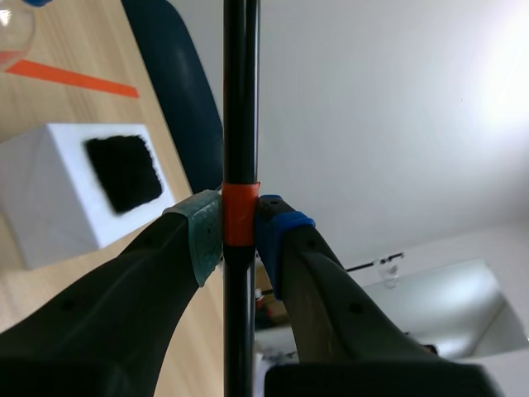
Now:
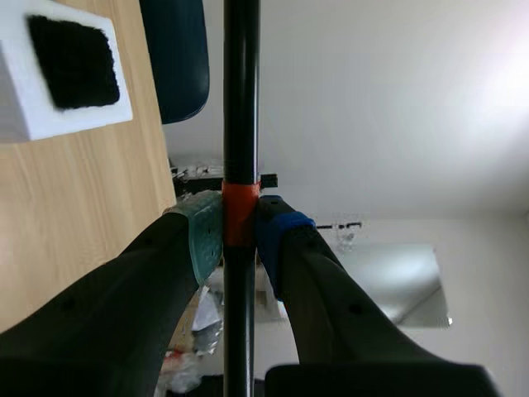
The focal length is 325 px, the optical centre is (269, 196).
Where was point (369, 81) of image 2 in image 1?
[373, 115]
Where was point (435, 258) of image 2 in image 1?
[491, 273]
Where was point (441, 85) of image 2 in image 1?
[445, 102]
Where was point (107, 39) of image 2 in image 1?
[144, 142]
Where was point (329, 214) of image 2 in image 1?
[366, 250]
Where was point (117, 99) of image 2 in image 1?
[161, 192]
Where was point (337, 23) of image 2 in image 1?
[330, 71]
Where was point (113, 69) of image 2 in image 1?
[153, 166]
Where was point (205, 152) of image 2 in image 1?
hidden
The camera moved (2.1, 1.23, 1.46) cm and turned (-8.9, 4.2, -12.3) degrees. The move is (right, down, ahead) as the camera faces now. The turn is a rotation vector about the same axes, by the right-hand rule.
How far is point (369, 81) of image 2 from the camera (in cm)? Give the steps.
In image 1: (373, 115)
Lens distortion: small
Without the rotation = (373, 115) rotated by (8.9, -4.2, 12.3) degrees = (372, 84)
Parallax in x = 372 - 369 = 3 px, too small to triangulate
Estimated depth: about 146.3 cm
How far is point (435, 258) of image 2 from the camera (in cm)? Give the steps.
In image 1: (491, 273)
Lens distortion: small
Without the rotation = (491, 273) rotated by (8.9, -4.2, 12.3) degrees = (437, 259)
Parallax in x = 437 - 435 = 2 px, too small to triangulate
Estimated depth: about 244.3 cm
